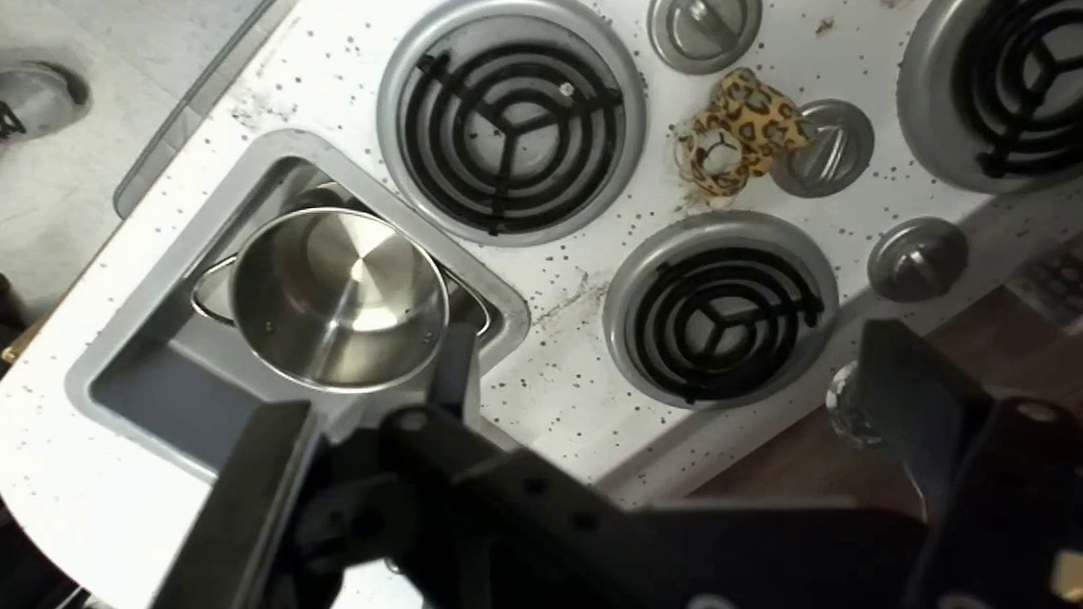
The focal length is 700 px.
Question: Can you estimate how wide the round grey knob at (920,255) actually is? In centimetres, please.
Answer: 5.5 cm

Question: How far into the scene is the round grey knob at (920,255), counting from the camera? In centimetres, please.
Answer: 38.8 cm

